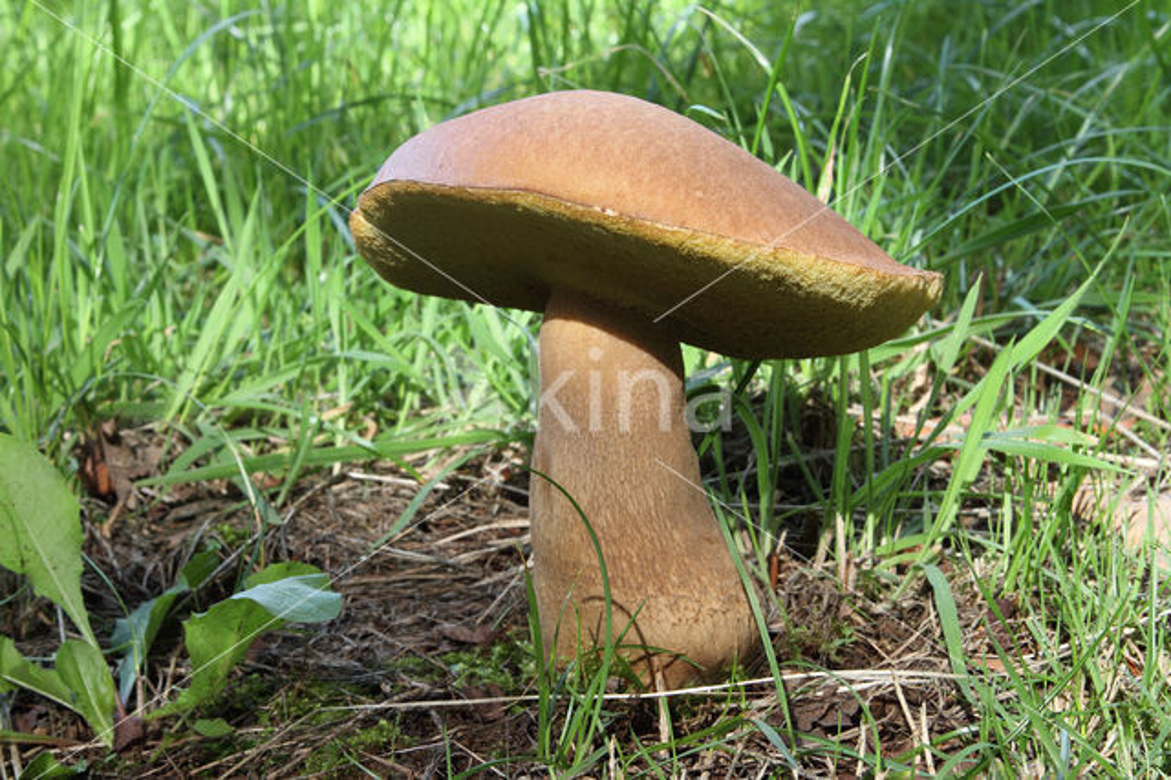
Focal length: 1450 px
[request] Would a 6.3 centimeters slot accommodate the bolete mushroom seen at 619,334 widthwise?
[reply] nope
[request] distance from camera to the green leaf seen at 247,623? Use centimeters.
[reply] approx. 36.6 centimeters
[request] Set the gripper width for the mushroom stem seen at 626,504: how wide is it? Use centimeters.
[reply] approx. 4.4 centimeters
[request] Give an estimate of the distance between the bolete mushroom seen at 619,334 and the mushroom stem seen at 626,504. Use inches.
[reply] approx. 1.7 inches
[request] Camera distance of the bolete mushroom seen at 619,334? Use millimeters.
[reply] approx. 376 millimeters
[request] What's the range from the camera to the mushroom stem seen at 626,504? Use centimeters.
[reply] approx. 37.3 centimeters
